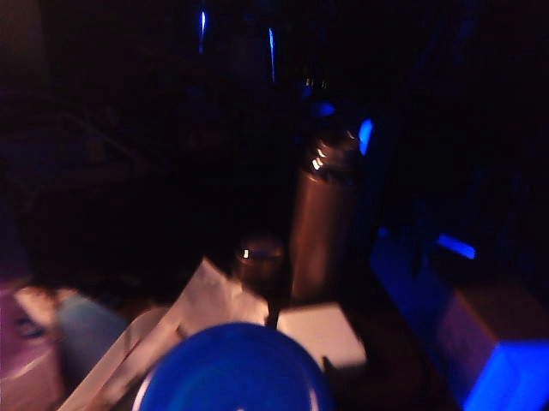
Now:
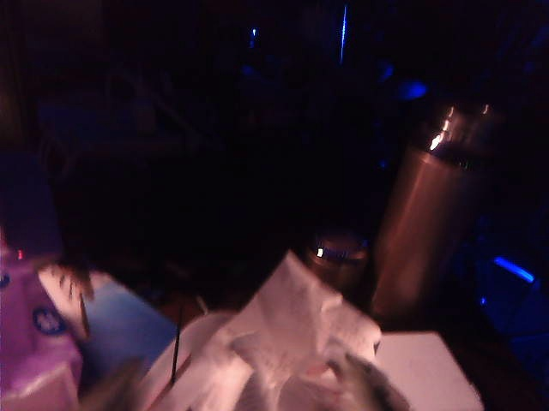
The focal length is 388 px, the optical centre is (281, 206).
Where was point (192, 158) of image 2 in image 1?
[140, 180]
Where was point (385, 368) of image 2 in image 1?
[293, 334]
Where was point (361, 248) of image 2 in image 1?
[278, 247]
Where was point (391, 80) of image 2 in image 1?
[309, 100]
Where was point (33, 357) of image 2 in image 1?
[22, 353]
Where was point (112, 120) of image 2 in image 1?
[63, 151]
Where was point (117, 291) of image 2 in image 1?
[81, 301]
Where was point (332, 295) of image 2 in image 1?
[236, 285]
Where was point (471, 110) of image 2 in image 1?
[340, 141]
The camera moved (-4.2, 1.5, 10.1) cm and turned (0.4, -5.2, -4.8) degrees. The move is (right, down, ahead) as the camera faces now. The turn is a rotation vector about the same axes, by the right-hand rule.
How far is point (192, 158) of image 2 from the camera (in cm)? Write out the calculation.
In image 1: (140, 180)
Lens distortion: small
Corrected for the turn = (140, 180) rotated by (-0.4, 5.2, 4.8) degrees = (181, 173)
Parallax in y = 173 - 158 = 15 px
Pixels from centre = 173 - 206 = -33 px
Depth = (focal length · move down - pixels from centre · move ahead) / parallax = (388 · 1.5 - (-33) · 10.1) / 15 = (582 - (-333.3)) / 15 = 915.3 / 15 = 61.0 cm
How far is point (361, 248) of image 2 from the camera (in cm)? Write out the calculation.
In image 1: (278, 247)
Lens distortion: small
Corrected for the turn = (278, 247) rotated by (-0.4, 5.2, 4.8) degrees = (310, 251)
Parallax in x = 310 - 361 = -51 px
Pixels from centre = 310 - 281 = 29 px
Depth = (focal length · move right - pixels from centre · move ahead) / parallax = (388 · (-4.2) - 29 · 10.1) / (-51) = (-1629.6 - 292.9) / (-51) = -1922.5 / (-51) = 37.7 cm
